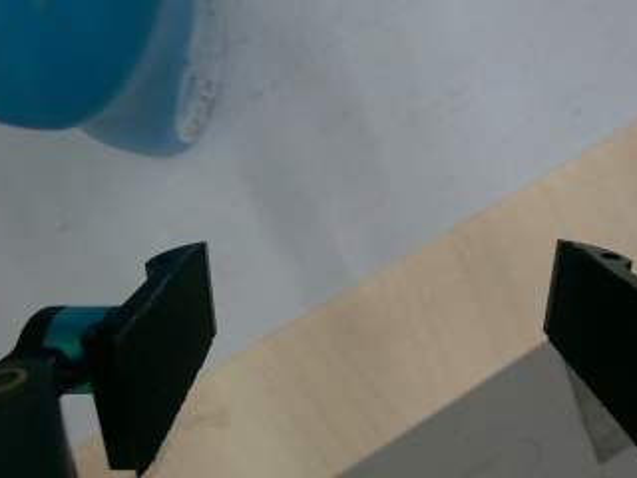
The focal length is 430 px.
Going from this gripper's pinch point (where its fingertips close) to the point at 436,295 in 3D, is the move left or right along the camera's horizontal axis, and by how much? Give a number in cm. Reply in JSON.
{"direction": "right", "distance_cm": 6.0}

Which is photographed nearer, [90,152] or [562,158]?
[90,152]

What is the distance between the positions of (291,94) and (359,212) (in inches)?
2.90

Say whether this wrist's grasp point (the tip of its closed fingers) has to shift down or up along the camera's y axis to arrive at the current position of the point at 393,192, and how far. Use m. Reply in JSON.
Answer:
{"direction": "up", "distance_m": 0.033}

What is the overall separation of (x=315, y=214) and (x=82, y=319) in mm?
171

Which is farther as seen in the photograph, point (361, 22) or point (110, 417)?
point (361, 22)

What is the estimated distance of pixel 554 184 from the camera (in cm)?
27.5

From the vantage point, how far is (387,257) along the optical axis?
0.254 m

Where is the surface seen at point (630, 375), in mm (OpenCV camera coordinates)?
(56, 24, 75)

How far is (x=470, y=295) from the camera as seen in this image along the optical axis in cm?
27.0

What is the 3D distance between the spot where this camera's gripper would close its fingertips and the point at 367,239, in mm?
138

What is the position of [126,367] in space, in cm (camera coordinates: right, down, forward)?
(-2.9, 2.0, 6.7)

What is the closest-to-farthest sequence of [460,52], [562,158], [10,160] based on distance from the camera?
[10,160]
[460,52]
[562,158]

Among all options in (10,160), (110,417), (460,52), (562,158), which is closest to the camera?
(110,417)

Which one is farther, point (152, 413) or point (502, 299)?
point (502, 299)

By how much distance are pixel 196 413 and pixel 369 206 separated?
0.502 feet

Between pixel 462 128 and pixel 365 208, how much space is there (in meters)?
0.075

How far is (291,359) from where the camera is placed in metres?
0.252

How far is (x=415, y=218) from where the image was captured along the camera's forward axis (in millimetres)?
253

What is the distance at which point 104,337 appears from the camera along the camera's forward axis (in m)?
0.065

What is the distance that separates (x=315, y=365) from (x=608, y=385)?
190 mm

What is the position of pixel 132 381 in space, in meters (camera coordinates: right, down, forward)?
(-0.029, 0.022, 0.069)

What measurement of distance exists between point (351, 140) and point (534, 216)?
0.431 ft

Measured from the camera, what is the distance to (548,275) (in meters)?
0.283

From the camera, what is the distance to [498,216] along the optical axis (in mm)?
266

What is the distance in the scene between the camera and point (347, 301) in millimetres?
254

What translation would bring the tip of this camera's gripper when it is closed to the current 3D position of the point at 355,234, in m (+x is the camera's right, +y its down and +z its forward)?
(0.008, -0.009, 0.136)
